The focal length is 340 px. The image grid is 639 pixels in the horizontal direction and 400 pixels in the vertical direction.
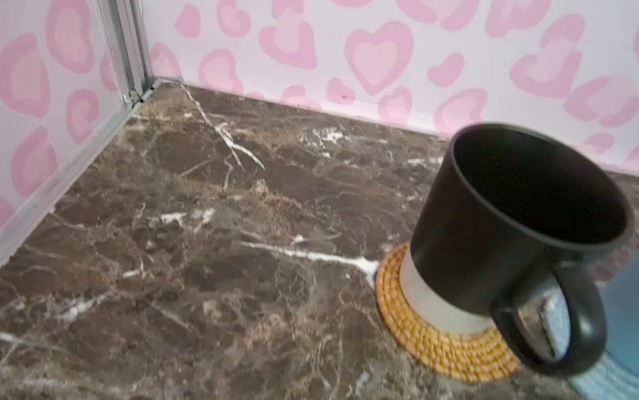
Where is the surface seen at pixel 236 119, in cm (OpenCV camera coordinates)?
(-9.4, -8.2, 37.4)

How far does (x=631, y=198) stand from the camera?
390mm

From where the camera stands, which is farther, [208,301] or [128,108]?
[128,108]

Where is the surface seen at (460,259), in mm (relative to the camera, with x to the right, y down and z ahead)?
(73, 30, 186)

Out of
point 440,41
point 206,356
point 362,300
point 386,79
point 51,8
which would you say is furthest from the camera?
point 386,79

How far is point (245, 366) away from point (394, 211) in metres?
0.18

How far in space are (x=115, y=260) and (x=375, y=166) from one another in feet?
0.82

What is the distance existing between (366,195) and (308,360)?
0.16 metres

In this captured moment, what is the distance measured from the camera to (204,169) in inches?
12.17

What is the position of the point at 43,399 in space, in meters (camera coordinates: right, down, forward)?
(-0.151, 0.102, 0.161)

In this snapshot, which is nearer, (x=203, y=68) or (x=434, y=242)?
(x=434, y=242)

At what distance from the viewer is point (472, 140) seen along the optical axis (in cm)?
21.2

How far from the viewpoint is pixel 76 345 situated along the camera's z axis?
0.18 metres

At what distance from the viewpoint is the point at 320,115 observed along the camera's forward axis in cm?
40.5

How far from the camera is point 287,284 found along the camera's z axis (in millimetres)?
241

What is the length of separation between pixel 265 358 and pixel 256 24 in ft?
1.12

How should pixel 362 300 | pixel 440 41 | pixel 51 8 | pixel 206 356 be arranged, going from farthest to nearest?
pixel 440 41 → pixel 51 8 → pixel 362 300 → pixel 206 356

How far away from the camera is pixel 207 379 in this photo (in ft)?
0.61

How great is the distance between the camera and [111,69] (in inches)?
15.75

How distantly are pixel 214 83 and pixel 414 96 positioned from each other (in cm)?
25.2

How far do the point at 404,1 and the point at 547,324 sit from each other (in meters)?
0.31

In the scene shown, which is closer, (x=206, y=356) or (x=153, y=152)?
(x=206, y=356)

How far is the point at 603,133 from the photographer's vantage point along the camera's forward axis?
44.1 centimetres
